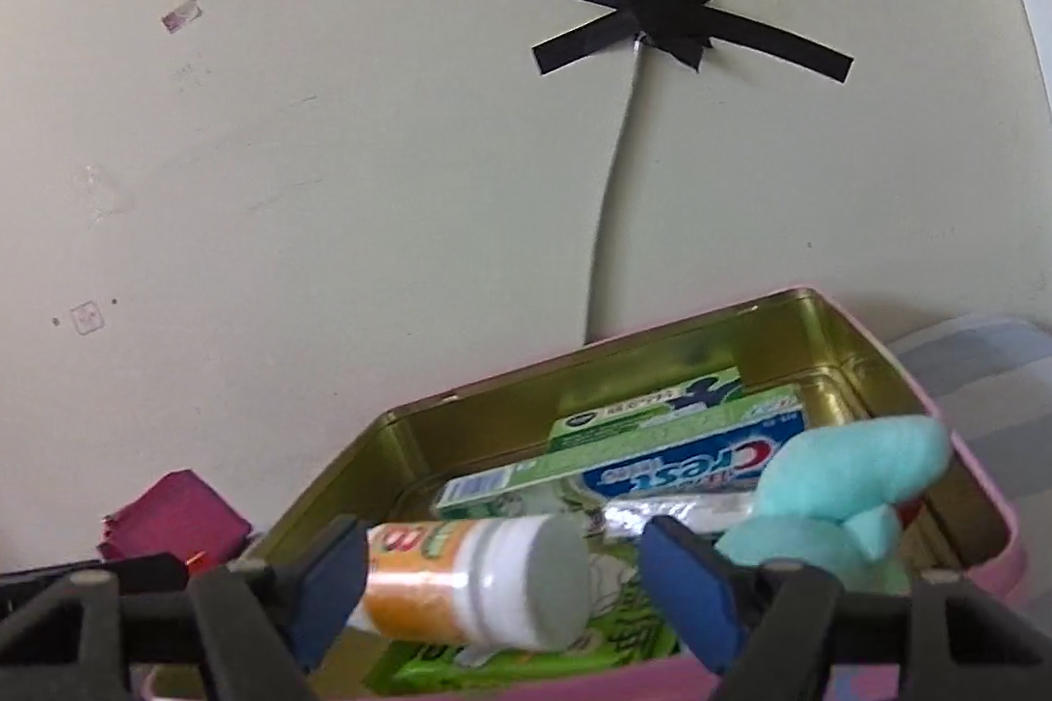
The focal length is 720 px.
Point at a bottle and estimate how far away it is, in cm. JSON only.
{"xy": [455, 582], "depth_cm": 24.8}
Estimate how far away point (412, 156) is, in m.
0.449
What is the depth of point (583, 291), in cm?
46.6
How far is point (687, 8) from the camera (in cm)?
38.9
